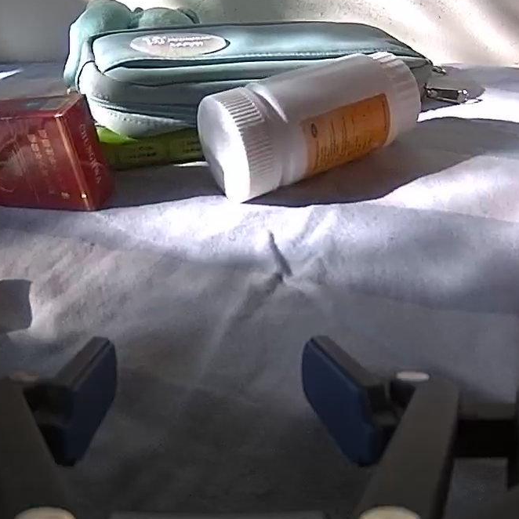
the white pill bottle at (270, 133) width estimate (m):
0.049
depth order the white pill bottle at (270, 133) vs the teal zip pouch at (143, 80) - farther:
teal zip pouch
